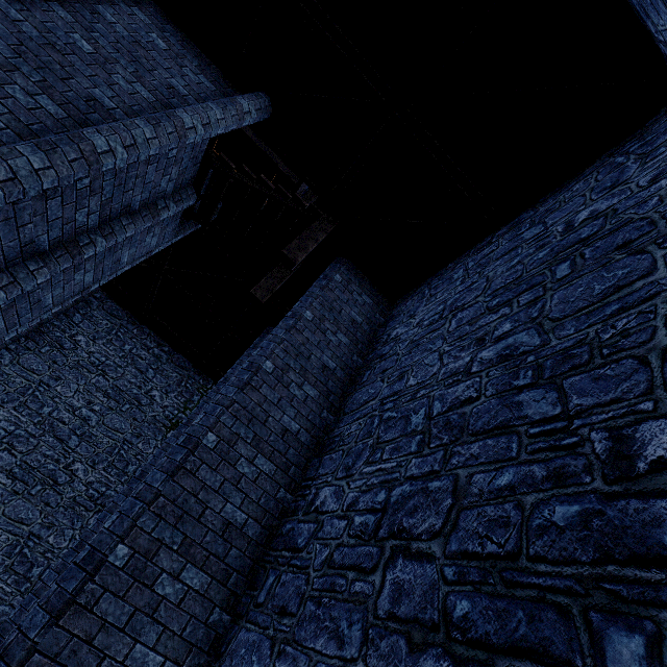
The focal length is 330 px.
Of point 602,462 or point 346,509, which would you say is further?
point 346,509

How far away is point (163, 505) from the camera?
4.01m

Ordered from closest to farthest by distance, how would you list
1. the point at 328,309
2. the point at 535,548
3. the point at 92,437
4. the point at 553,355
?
the point at 535,548, the point at 553,355, the point at 328,309, the point at 92,437

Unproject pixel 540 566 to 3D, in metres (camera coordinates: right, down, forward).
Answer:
(1.19, 1.34, 1.92)

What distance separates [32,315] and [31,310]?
0.60 ft

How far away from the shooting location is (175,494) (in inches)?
163

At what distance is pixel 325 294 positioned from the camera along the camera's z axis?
7.22m

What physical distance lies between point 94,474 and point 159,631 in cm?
1062

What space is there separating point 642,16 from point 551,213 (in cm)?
235

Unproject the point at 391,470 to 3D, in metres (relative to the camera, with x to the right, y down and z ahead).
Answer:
(0.63, 1.49, 3.62)

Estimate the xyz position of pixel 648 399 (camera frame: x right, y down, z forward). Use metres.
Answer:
(1.99, 0.42, 2.11)

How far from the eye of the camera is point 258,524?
14.9 feet

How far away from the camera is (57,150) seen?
3656 millimetres

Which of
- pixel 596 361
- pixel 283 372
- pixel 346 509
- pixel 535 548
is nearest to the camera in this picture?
pixel 535 548

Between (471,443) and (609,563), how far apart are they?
1.32 m

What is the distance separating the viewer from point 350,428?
5.14 meters

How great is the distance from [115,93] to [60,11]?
1.52 meters

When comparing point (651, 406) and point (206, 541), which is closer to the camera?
point (651, 406)

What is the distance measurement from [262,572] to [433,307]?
4804mm

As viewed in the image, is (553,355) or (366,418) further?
(366,418)

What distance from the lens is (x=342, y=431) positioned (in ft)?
17.4

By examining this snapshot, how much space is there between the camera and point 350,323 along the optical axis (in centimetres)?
729

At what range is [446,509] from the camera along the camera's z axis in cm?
270
